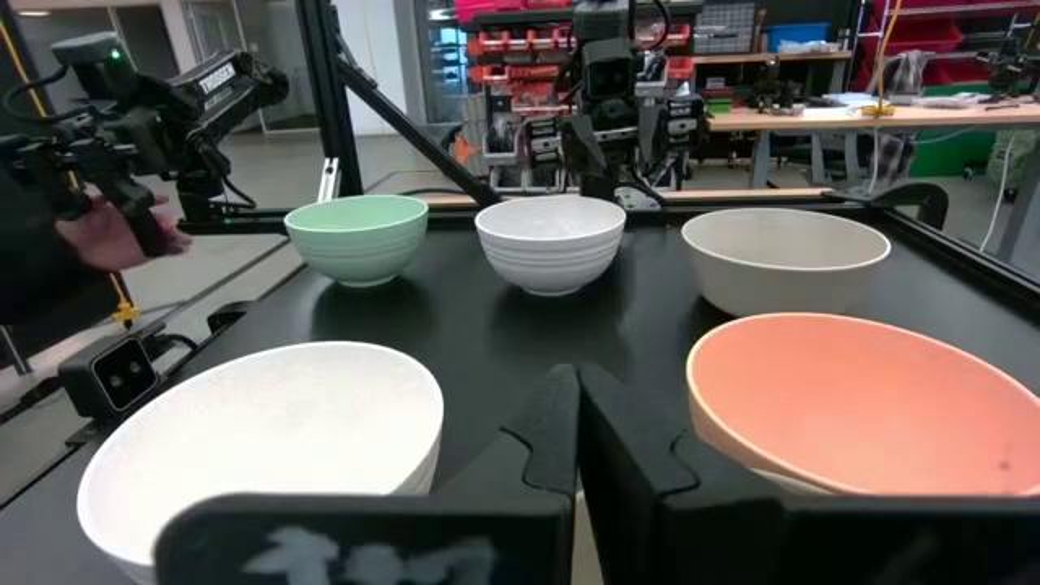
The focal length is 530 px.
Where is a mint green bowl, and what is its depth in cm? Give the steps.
Position in the image: (359, 234)
Edges: (293, 241), (421, 241)
Size in the image = 421 − 293 = 128 px
Physical size ≈ 12.6 cm
Depth = focal length × physical size ÷ size in the image = 530 × 12.6 ÷ 128 = 52.2 cm
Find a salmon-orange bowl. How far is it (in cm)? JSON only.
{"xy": [850, 407], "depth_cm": 29.5}
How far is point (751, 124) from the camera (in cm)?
224.9
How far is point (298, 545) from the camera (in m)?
0.036
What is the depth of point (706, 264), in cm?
44.9
